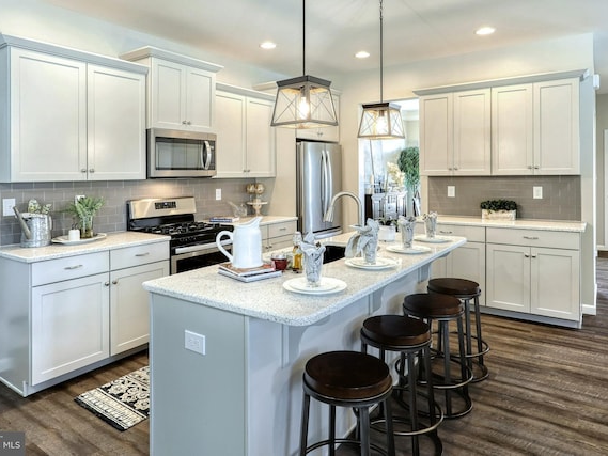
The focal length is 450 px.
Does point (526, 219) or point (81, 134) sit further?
point (526, 219)

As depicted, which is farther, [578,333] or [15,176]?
[578,333]

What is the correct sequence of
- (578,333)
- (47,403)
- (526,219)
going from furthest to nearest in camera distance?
(526,219) > (578,333) > (47,403)

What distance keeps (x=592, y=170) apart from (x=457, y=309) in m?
2.81

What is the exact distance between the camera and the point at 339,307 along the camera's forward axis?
1.82 metres

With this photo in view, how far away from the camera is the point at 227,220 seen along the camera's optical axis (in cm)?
457

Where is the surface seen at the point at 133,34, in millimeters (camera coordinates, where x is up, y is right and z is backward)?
(1719, -1521, -3979)

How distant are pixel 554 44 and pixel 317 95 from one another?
133 inches

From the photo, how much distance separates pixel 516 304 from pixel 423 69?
2809mm

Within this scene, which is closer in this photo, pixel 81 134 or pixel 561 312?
pixel 81 134

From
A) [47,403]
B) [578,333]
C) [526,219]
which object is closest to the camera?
[47,403]

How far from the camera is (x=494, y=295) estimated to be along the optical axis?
4.56 meters

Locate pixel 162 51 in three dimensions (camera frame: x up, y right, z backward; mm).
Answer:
(1476, -1182, -3753)

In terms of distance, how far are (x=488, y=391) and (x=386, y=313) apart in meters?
0.85

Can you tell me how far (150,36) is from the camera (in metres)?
4.13

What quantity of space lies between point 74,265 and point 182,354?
1464 millimetres

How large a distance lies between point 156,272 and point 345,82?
370 cm

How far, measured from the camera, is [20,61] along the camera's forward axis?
2.98 metres

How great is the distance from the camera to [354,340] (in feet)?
8.43

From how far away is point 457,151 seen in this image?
493 centimetres

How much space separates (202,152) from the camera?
427 centimetres

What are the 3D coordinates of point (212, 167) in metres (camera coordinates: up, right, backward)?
(0.59, -0.90, -4.39)

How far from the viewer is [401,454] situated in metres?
2.33
